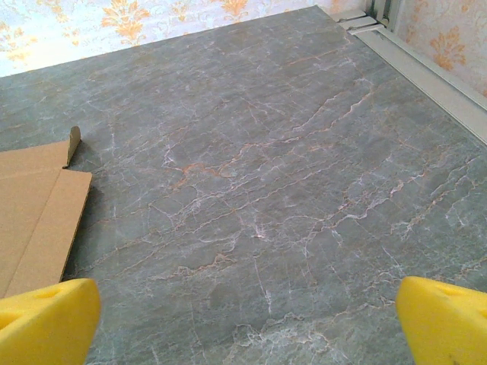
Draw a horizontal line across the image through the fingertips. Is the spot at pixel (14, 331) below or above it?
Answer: below
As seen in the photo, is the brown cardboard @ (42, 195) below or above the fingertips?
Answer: above
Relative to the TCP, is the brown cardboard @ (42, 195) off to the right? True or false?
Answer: false
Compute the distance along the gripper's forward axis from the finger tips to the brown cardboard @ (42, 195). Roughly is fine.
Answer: 5 in
